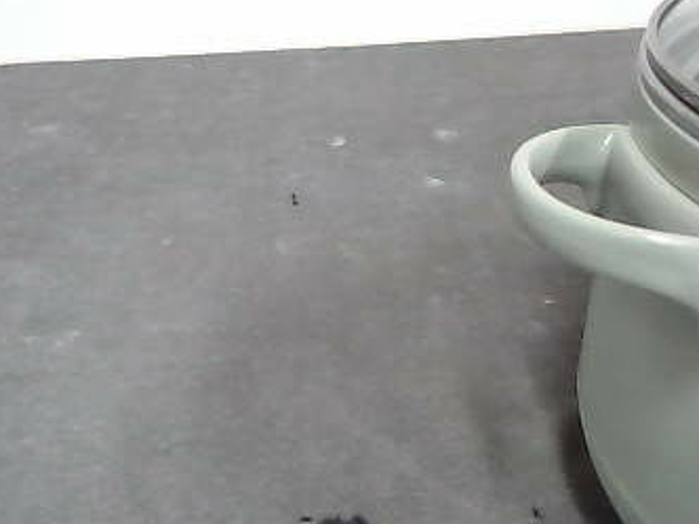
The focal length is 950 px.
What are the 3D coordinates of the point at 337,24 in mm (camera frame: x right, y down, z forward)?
(-9, -182, 759)

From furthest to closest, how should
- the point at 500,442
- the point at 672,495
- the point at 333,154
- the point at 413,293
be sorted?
the point at 333,154, the point at 413,293, the point at 500,442, the point at 672,495

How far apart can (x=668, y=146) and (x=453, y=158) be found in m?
0.329

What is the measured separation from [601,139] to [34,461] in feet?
0.712

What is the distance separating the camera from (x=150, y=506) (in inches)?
12.02

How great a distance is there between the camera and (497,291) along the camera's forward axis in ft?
1.369

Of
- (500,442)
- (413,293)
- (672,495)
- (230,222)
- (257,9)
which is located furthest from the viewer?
(257,9)

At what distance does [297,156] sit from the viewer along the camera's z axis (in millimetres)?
564

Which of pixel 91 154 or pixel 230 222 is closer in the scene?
pixel 230 222

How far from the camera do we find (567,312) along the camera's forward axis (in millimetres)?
400

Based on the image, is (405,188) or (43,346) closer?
(43,346)

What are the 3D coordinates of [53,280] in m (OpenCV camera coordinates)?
(-0.137, 0.009, 0.444)

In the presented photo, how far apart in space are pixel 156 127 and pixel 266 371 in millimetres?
292

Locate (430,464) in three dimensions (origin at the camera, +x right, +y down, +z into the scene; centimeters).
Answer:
(2.8, 6.9, 31.9)

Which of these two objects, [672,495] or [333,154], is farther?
[333,154]

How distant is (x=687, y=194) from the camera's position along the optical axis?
0.213 meters

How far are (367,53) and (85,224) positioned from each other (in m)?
0.312

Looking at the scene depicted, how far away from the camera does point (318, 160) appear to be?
0.559 m

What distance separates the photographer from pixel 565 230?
0.203 m

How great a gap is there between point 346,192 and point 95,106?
234 mm

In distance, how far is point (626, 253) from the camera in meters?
0.197

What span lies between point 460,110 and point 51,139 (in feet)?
0.844

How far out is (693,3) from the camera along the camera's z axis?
286 millimetres
